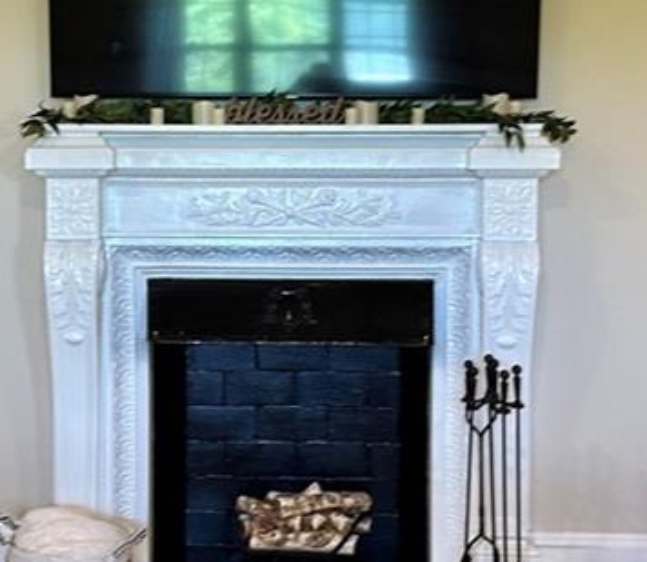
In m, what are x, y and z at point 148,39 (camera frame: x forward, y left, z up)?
(3.53, 0.53, 0.73)

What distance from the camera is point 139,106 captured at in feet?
11.2

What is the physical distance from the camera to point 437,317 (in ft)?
11.7

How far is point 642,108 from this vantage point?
358 cm

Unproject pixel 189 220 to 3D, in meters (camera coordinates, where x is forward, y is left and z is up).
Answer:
(3.49, 0.40, 0.18)

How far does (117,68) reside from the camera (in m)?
3.55

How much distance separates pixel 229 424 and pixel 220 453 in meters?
0.10

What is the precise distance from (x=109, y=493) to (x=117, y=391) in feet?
1.01

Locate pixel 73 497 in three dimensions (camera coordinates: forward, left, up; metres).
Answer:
(3.55, 0.75, -0.65)

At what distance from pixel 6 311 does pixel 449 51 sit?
1.61 meters

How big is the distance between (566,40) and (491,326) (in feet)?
2.98

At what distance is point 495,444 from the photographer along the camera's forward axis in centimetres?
360

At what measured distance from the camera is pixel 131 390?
11.9 feet

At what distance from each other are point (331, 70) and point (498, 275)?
796 mm

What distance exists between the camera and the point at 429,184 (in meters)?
3.44

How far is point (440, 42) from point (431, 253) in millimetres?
636

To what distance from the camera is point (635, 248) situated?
363cm

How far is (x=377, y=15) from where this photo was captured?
3.50 meters
